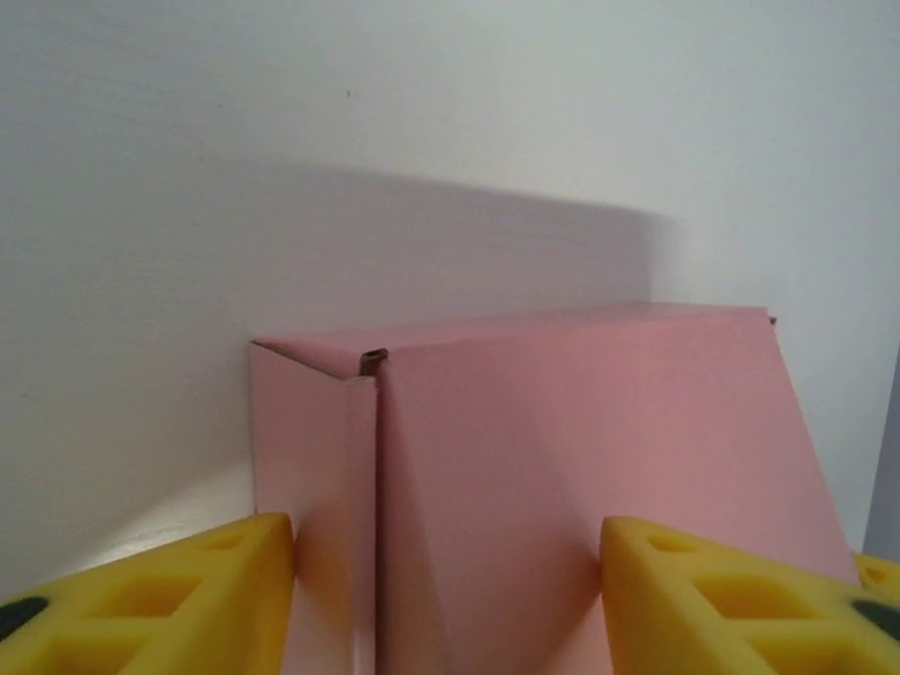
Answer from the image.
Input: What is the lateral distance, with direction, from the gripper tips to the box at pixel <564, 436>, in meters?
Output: Right: 0.018 m.
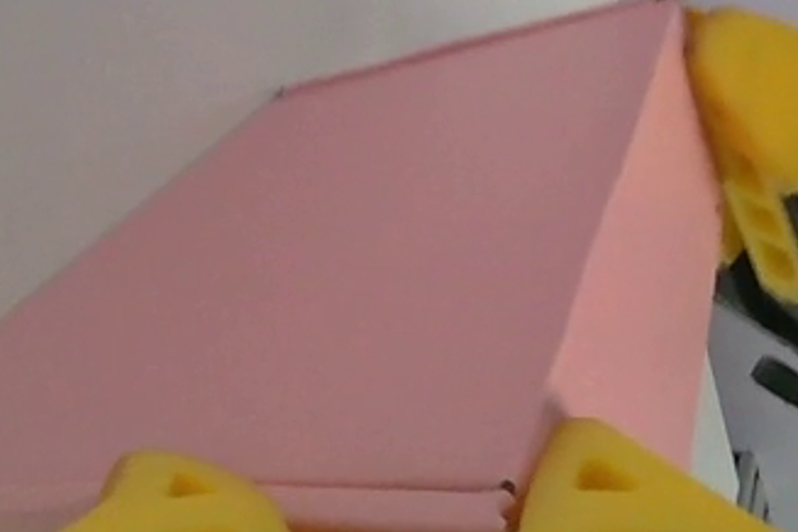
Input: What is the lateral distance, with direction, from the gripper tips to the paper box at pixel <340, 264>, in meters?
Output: Left: 0.011 m.
